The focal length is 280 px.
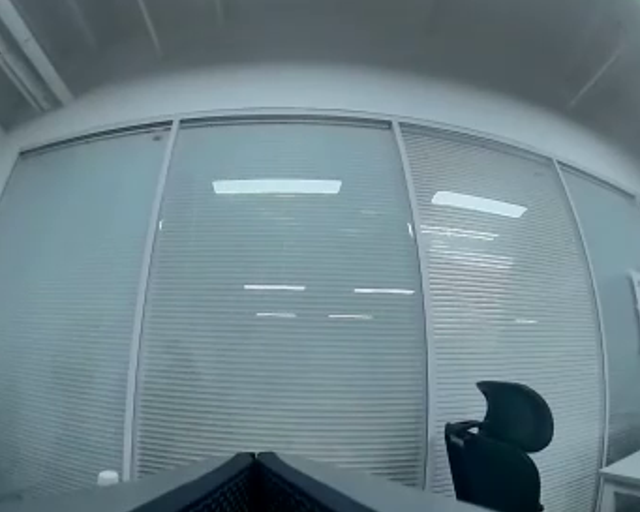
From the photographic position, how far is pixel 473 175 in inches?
53.09

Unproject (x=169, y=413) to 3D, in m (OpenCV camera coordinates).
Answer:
(-0.498, 0.524, 0.764)

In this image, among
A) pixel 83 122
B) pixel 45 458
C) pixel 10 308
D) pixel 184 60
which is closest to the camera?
pixel 45 458

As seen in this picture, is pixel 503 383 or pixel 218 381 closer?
pixel 503 383

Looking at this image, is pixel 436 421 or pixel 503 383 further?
pixel 436 421

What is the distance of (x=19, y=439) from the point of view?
57.9 cm

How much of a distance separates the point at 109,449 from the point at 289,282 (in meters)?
0.911

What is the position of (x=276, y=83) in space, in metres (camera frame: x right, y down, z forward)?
(-0.199, -0.944, 1.474)

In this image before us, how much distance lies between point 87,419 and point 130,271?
23.83 inches

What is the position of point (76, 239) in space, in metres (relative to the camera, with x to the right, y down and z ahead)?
(-1.054, -0.127, 0.981)

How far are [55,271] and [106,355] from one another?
1.614 ft

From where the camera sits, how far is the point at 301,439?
792mm

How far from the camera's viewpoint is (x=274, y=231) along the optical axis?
1.087 meters

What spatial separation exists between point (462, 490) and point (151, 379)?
1.081 meters

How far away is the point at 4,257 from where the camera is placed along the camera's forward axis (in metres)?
0.894

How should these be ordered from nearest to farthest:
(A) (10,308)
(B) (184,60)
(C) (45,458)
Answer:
(C) (45,458)
(A) (10,308)
(B) (184,60)

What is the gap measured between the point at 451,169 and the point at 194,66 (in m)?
1.529

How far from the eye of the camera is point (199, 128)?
4.228 ft

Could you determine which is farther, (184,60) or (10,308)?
(184,60)

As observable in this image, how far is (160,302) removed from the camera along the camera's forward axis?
3.016ft

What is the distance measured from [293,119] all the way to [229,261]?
787 mm

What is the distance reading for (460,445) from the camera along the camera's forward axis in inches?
24.26

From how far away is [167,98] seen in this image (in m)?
1.384
